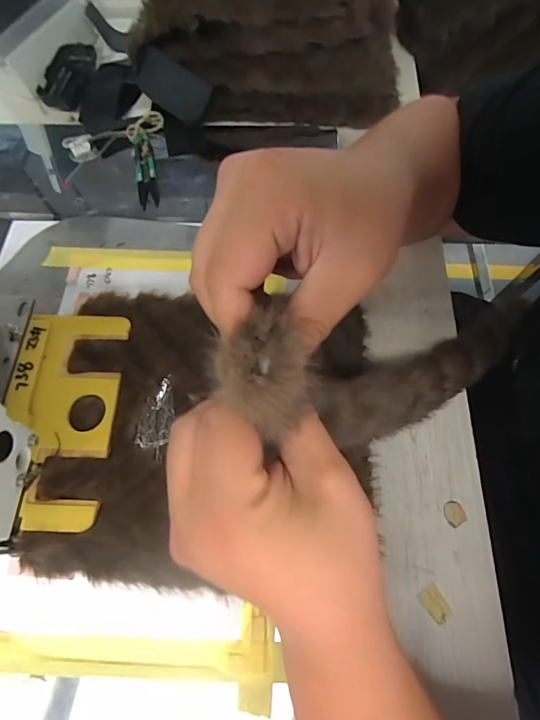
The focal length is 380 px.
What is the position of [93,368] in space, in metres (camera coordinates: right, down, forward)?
(-0.157, 0.007, 0.338)

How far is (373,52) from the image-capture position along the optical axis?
42.6cm

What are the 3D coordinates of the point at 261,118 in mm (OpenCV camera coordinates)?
(-10, -309, 480)

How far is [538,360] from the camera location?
0.940 ft

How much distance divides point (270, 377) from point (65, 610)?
0.26m

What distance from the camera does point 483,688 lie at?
10.98 inches

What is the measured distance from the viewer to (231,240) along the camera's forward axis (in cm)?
14.8

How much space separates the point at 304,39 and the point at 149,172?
22.4 centimetres

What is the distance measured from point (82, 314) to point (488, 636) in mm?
437

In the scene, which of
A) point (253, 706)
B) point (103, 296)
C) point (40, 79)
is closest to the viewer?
point (253, 706)

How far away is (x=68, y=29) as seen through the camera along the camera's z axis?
1.652 ft

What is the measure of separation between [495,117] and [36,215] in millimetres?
449

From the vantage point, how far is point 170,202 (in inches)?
16.41

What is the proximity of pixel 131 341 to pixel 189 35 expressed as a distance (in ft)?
1.11

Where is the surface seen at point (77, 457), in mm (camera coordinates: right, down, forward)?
(-157, 80, 310)

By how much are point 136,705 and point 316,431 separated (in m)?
0.25

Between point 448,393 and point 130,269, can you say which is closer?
point 448,393

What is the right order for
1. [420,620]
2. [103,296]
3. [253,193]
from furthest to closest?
[103,296], [420,620], [253,193]

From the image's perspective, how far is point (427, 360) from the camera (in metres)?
0.33

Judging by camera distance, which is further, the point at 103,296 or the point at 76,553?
the point at 103,296

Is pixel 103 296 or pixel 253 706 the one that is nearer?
pixel 253 706

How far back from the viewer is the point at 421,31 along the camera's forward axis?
0.50 m

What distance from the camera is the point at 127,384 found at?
1.086ft
